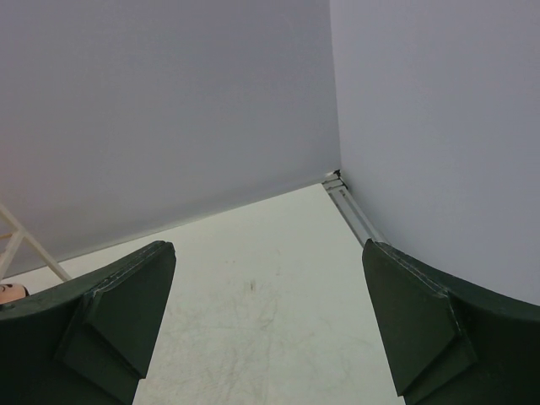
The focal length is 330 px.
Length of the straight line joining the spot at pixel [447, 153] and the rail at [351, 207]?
about 14.2 inches
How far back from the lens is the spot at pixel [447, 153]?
about 17.1 inches
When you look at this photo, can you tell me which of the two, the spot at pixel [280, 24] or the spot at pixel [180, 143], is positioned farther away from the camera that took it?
the spot at pixel [180, 143]
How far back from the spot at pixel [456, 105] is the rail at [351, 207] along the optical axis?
about 15.5 inches
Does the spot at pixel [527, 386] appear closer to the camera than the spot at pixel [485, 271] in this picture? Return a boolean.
true
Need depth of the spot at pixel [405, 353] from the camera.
about 4.1 inches
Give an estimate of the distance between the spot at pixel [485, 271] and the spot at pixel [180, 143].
about 24.2 inches
